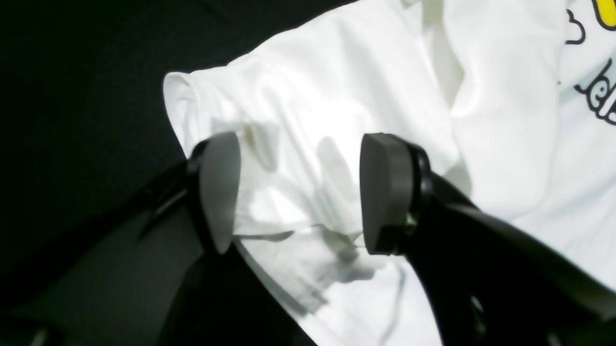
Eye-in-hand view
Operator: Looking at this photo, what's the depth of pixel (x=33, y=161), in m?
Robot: 0.20
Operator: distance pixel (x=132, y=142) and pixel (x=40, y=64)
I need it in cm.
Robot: 9
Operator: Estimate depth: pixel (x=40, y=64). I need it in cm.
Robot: 20
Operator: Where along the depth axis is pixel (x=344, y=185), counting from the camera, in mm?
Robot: 169
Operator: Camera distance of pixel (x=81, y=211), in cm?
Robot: 19
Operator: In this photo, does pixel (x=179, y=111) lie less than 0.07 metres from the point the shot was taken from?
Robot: no
